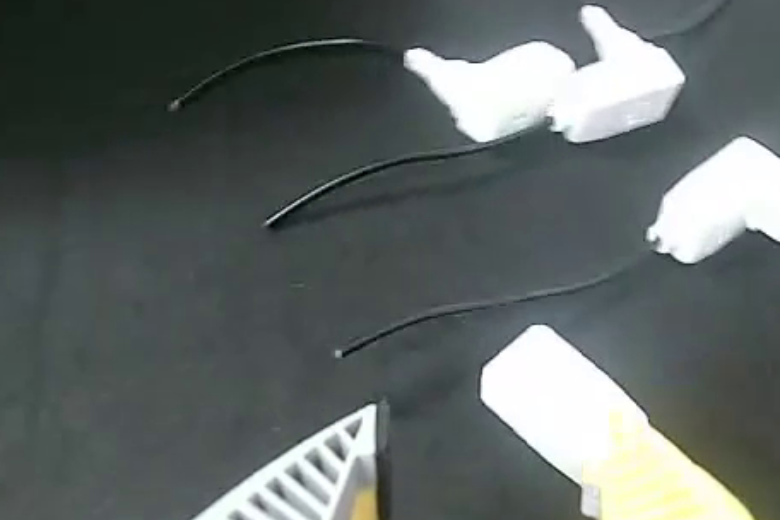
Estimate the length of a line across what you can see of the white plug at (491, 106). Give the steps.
Actual span ≈ 3.3 cm
Endpoints: (489, 59), (493, 140)
Span in pixels = √((493 - 489)² + (140 - 59)²) = 81 px
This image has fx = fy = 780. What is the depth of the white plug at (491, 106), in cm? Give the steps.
Depth = focal length × actual span / span in pixels = 780 × 3.3 / 81 = 31.8 cm
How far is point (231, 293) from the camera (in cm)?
29.0
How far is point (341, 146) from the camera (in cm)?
33.2
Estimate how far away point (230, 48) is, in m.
0.366
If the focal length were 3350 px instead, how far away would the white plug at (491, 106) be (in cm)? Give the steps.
Depth = focal length × actual span / span in pixels = 3350 × 3.3 / 81 = 136.5 cm
